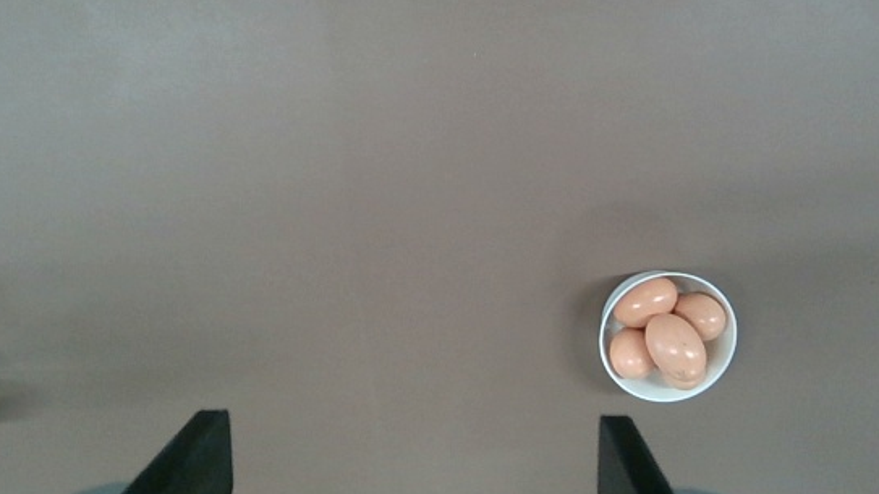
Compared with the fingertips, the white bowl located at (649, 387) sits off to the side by 0.179m to the right.
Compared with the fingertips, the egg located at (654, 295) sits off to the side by 0.178m to the right.
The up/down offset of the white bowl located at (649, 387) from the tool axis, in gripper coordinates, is 0.148m down.
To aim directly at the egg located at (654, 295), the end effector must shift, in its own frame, down.
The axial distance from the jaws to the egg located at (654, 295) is 0.361m.
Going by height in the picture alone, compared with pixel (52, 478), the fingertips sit higher.
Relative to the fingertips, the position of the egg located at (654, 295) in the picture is higher.
